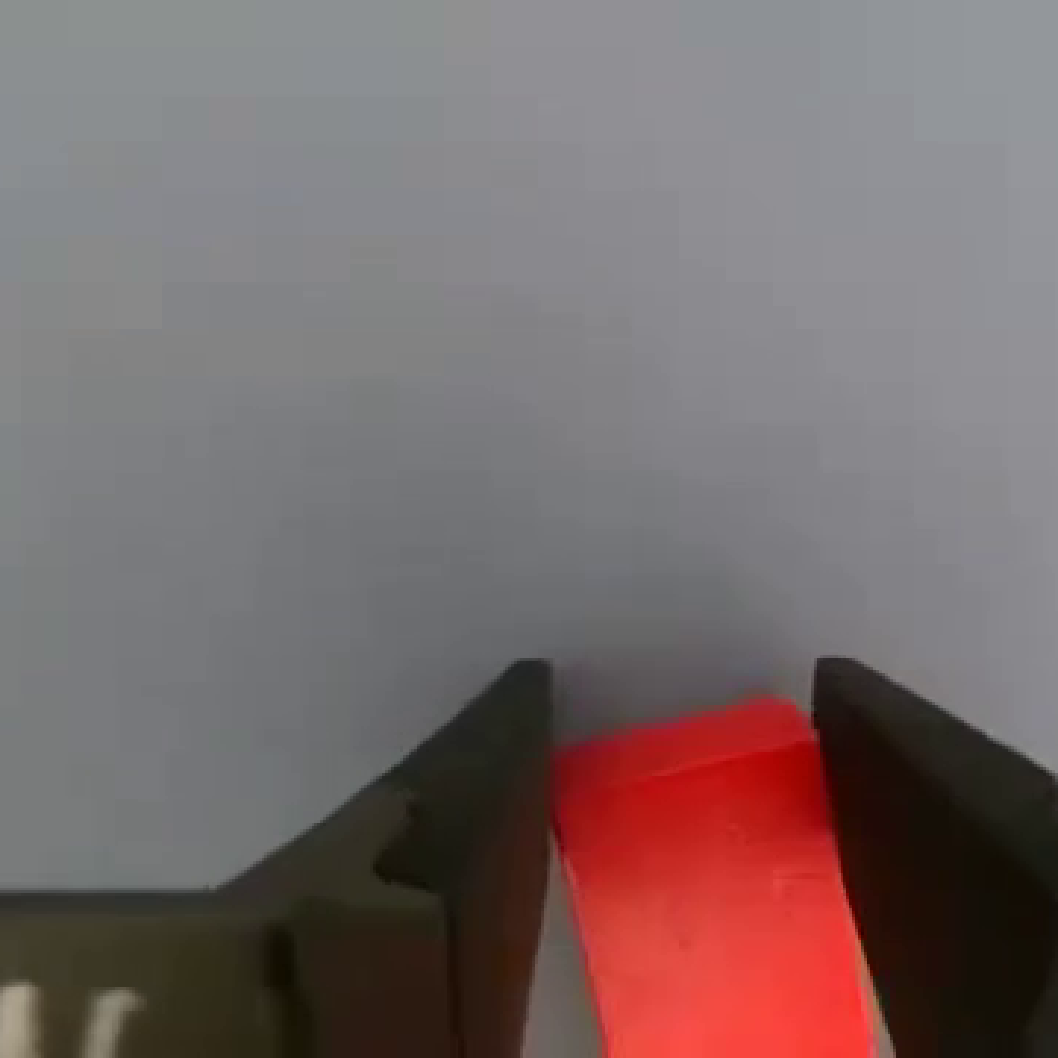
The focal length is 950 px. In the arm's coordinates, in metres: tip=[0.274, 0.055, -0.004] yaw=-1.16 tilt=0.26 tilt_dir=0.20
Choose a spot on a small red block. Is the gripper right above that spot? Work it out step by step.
Small red block: at (703, 853)
Spot straight below the gripper: (682, 693)
Gap right in the picture ≈ 0.000 m
Gap up in the picture ≈ -0.013 m
Picture right, in the arm's axes = (cos(yaw), sin(yaw)) = (cos(-1.16), sin(-1.16)) = (0.399, -0.917)
Picture up, in the arm's axes = (-sin(yaw), cos(yaw)) = (0.917, 0.399)
Move = gap right × picture right + gap up × picture up = 0.000 × (0.399, -0.917) + (-0.013) × (0.917, 0.399) = (-0.012, -0.005) m
Goal = tip + move = (0.274, 0.055) + (-0.012, -0.005) = (0.262, 0.050) m
Distance to move = √((-0.012)² + (-0.005)²) = 0.013 m
Lined up (within 0.02 m)? 0.013 < 0.02, so yes
